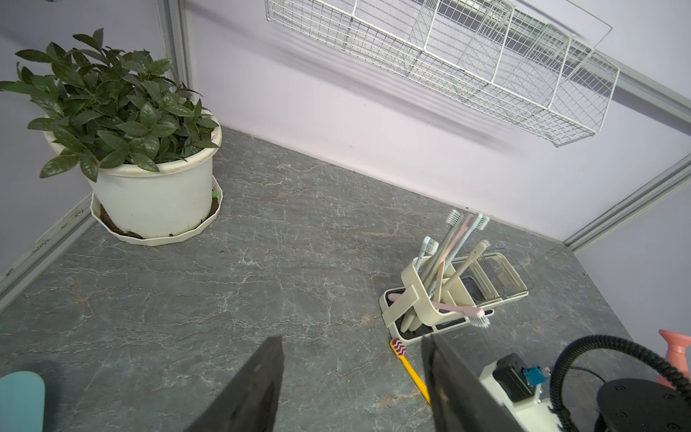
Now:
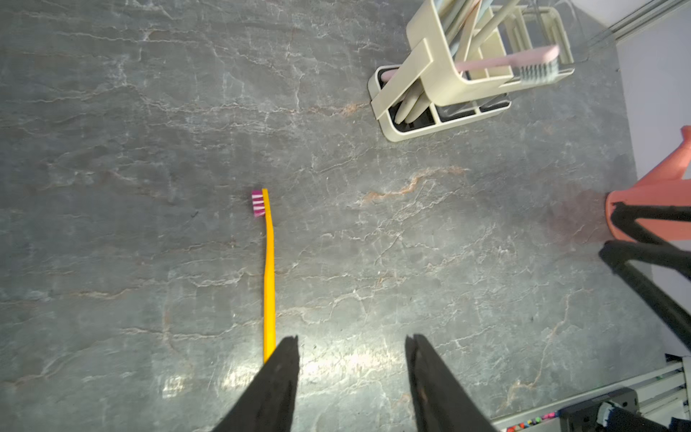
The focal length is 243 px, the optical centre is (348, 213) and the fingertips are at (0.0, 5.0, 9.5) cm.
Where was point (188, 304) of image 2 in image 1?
out of view
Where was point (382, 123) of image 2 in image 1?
[391, 331]
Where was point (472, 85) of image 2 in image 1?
[447, 315]
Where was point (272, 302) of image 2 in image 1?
out of view
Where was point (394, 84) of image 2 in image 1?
[397, 307]
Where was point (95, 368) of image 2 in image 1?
out of view
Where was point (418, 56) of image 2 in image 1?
[409, 294]
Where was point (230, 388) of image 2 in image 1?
out of view
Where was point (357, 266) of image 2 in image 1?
out of view
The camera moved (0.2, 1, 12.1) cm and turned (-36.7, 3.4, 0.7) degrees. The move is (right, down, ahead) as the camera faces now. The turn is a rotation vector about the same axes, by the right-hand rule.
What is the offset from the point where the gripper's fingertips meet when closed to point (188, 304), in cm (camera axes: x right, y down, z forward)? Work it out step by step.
Same point in image 1: out of view, so can't triangulate
Depth ≈ 19.9 cm
Right of the camera ≈ -13.2 cm
Down from the camera ≈ 7.0 cm
Offset = (right, down, depth) - fingertips = (-13.2, 7.0, 19.9) - (0.0, 5.0, 9.5) = (-13.2, 2.0, 10.4) cm
If I closed now, would that point be between the fingertips? no
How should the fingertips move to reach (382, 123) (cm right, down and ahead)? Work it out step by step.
Same point in image 1: (391, 331)
Lens distortion: small, but non-square pixels can throw off triangulation
Depth ≈ 28.7 cm
Right of the camera ≈ 4.0 cm
Down from the camera ≈ -9.9 cm
Offset = (right, down, depth) - fingertips = (4.0, -9.9, 28.7) - (0.0, 5.0, 9.5) = (4.0, -14.9, 19.2) cm
If I closed now, would that point be between the fingertips? no
